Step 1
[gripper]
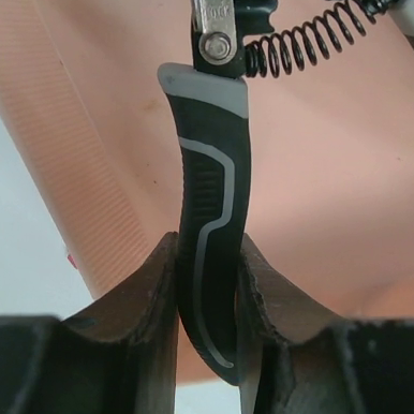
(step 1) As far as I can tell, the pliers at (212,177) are 10.2cm from the camera.
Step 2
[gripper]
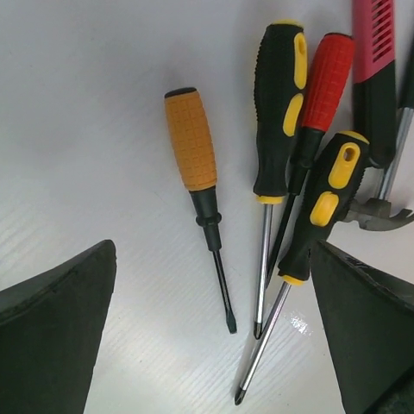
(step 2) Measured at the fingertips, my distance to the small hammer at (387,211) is 14.9cm.
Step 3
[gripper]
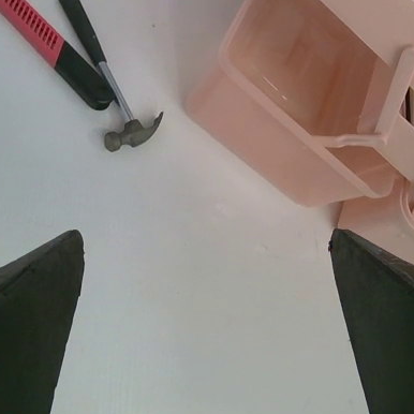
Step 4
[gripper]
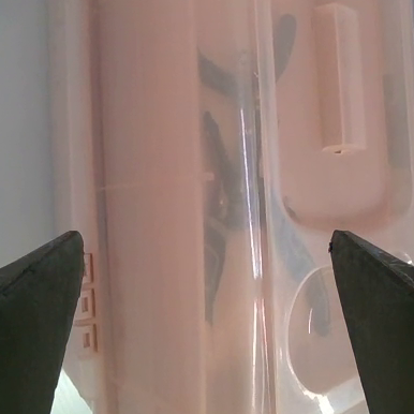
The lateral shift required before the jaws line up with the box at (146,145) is 3.0cm left.
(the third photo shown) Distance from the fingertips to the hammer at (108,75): 28.9cm.
